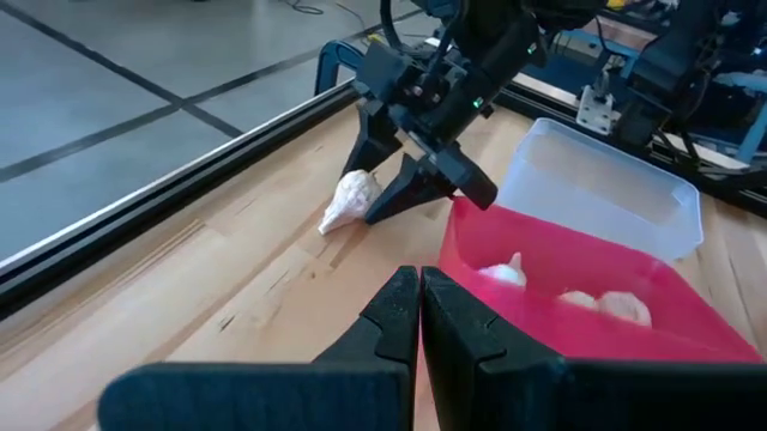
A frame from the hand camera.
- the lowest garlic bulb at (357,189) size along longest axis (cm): 7
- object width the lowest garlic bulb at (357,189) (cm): 3
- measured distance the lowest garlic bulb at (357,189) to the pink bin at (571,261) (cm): 19
